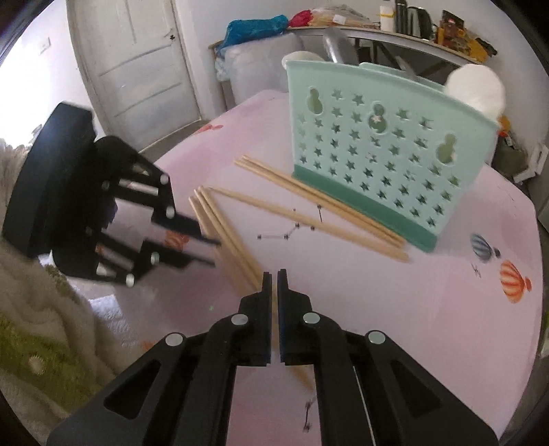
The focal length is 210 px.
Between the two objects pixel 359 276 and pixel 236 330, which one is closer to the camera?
pixel 236 330

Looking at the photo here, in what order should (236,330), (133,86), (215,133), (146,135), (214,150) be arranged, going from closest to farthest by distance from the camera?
(236,330)
(214,150)
(215,133)
(133,86)
(146,135)

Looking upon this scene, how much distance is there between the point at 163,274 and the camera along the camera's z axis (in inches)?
7.58

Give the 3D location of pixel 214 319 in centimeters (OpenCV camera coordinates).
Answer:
(-4.9, 7.8, 16.2)

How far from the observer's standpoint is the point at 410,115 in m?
0.113

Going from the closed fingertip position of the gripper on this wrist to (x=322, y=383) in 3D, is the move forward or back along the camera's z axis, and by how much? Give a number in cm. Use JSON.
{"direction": "back", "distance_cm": 8.1}

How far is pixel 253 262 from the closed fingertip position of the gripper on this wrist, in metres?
0.067

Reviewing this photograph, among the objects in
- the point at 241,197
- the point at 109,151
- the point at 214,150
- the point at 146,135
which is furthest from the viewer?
the point at 146,135

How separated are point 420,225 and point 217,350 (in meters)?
0.200

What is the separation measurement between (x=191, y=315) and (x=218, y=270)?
0.050m

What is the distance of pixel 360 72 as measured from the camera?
0.117 meters

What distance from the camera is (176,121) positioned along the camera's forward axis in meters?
1.609

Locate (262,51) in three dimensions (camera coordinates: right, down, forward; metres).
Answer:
(-0.047, -0.880, 0.794)

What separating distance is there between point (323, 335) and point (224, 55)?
134.0cm

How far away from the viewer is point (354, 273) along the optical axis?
0.575 ft

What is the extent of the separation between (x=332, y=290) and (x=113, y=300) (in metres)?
0.230

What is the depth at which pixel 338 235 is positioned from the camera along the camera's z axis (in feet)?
0.665

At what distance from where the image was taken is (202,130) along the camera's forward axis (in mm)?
396

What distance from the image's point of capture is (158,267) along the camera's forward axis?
19.8 centimetres

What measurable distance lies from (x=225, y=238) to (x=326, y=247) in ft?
0.333

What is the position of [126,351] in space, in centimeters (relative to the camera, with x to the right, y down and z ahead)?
(-14.0, 12.1, 14.0)

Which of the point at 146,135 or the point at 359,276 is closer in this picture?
the point at 359,276

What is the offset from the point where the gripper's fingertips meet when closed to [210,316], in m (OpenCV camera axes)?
(-0.053, 0.041, 0.034)

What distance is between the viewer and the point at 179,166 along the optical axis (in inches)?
12.43

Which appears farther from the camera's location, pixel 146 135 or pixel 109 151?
pixel 146 135

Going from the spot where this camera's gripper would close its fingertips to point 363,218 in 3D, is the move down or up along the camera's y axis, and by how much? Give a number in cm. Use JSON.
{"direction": "up", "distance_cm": 4.5}

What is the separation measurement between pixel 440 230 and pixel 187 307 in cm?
24.6
